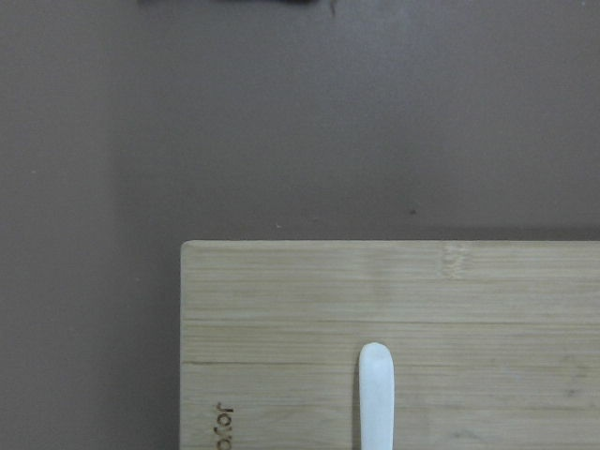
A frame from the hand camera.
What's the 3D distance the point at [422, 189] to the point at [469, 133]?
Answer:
4.4 cm
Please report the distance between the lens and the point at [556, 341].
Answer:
22.4 cm
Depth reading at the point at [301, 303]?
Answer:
22.6 cm
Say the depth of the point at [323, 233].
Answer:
26.9 cm
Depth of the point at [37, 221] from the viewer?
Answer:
27.9 cm
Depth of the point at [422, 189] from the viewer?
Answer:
26.6 cm
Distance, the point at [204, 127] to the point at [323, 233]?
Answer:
10.1 cm
